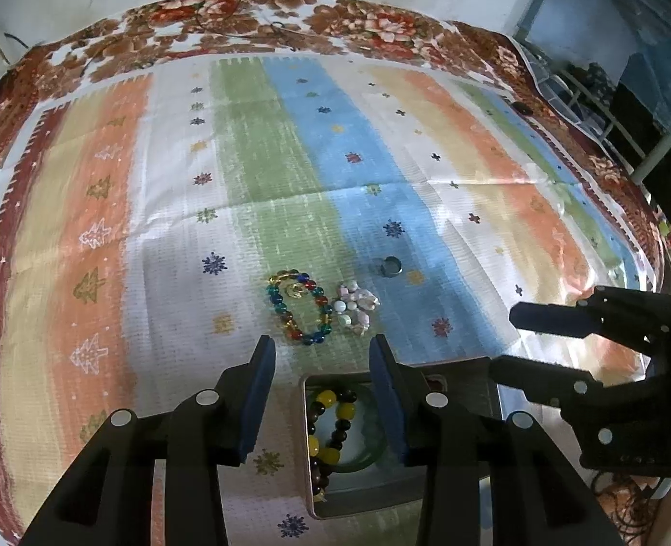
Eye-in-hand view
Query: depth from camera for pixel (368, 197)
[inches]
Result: 13.3 inches.
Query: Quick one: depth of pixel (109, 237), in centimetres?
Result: 23.9 centimetres.
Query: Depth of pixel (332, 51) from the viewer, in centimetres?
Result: 56.3 centimetres.
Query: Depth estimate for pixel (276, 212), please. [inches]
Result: 11.7 inches.
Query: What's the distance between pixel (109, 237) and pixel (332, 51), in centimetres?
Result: 63.1 centimetres.
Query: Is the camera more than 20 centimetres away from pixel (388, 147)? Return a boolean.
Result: True
